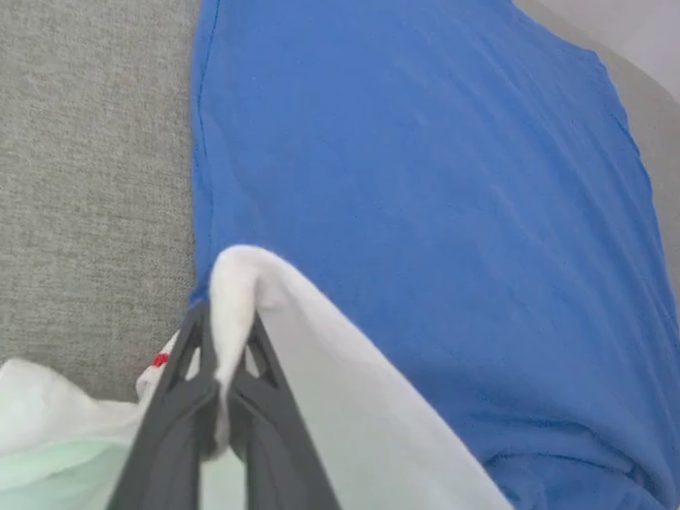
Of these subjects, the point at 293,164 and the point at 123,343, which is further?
the point at 293,164

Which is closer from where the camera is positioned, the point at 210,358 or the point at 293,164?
the point at 210,358

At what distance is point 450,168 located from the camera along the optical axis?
0.795ft

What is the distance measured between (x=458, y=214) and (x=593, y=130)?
18.9 cm

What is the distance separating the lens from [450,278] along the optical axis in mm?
217

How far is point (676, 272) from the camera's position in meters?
0.400

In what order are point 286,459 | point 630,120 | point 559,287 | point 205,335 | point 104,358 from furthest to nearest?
point 630,120, point 559,287, point 104,358, point 205,335, point 286,459

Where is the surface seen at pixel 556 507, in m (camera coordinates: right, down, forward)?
(0.086, 0.102, 0.213)

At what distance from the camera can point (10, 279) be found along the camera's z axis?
0.118 m

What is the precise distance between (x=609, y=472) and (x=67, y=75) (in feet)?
0.907

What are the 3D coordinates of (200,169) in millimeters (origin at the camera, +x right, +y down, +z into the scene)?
(-48, -30, 162)

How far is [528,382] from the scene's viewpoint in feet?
0.711

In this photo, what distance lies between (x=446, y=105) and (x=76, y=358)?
21.3cm

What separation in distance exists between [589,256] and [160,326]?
0.811 ft

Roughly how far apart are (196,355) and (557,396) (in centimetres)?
18.3

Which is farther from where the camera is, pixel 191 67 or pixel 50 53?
pixel 191 67

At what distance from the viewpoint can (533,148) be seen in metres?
0.300

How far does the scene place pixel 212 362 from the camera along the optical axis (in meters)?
0.079

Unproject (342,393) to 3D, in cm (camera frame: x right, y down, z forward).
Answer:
(0.0, 3.1, 11.1)

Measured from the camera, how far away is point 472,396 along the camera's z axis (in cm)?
20.1

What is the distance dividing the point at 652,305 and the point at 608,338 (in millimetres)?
70

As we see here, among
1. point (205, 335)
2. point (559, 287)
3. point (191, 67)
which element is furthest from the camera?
point (559, 287)

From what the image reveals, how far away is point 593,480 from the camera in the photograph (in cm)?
23.0
